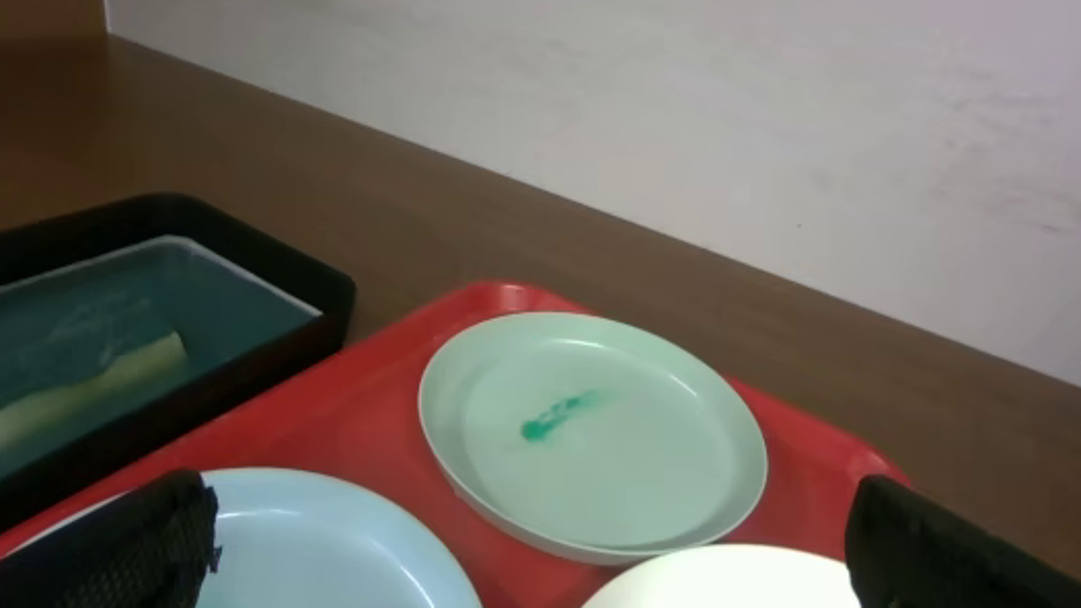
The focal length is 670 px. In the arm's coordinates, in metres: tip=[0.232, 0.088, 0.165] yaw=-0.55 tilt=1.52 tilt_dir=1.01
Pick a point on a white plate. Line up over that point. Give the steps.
White plate: pixel (722, 590)
Spot straight below the gripper: below the picture
Offset right in the picture ≈ 0.111 m
Offset up in the picture ≈ 0.120 m
Picture right, in the arm's axes = (cos(yaw), sin(yaw)) = (cos(-0.55), sin(-0.55)) = (0.853, -0.523)
Picture up, in the arm's axes = (-sin(yaw), cos(yaw)) = (0.523, 0.853)
Move = offset right * picture right + offset up * picture up = 0.111 * (0.853, -0.523) + 0.120 * (0.523, 0.853) = (0.157, 0.044) m
Goal = tip + move = (0.232, 0.088) + (0.157, 0.044) = (0.389, 0.132) m
Distance to move = sqrt(0.157^2 + 0.044^2) = 0.163 m
Lined up before moving (within 0.02 m)? 0.163 >= 0.02, so no
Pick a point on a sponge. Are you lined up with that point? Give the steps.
Sponge: pixel (35, 370)
Spot straight below the gripper: below the picture
Offset right in the picture ≈ -0.228 m
Offset up in the picture ≈ 0.207 m
Picture right, in the arm's axes = (cos(yaw), sin(yaw)) = (cos(-0.55), sin(-0.55)) = (0.853, -0.523)
Picture up, in the arm's axes = (-sin(yaw), cos(yaw)) = (0.523, 0.853)
Move = offset right * picture right + offset up * picture up = -0.228 * (0.853, -0.523) + 0.207 * (0.523, 0.853) = (-0.086, 0.296) m
Goal = tip + move = (0.232, 0.088) + (-0.086, 0.296) = (0.146, 0.384) m
Distance to move = sqrt((-0.086)^2 + 0.296^2) = 0.308 m
Lined up (within 0.02 m)? 0.308 >= 0.02, so no
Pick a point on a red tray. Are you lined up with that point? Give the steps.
Red tray: pixel (329, 426)
Spot straight below the gripper: below the picture
Offset right in the picture ≈ -0.075 m
Offset up in the picture ≈ 0.201 m
Picture right, in the arm's axes = (cos(yaw), sin(yaw)) = (cos(-0.55), sin(-0.55)) = (0.853, -0.523)
Picture up, in the arm's axes = (-sin(yaw), cos(yaw)) = (0.523, 0.853)
Move = offset right * picture right + offset up * picture up = -0.075 * (0.853, -0.523) + 0.201 * (0.523, 0.853) = (0.041, 0.211) m
Goal = tip + move = (0.232, 0.088) + (0.041, 0.211) = (0.273, 0.299) m
Distance to move = sqrt(0.041^2 + 0.211^2) = 0.215 m
Lined up (within 0.02 m)? 0.215 >= 0.02, so no
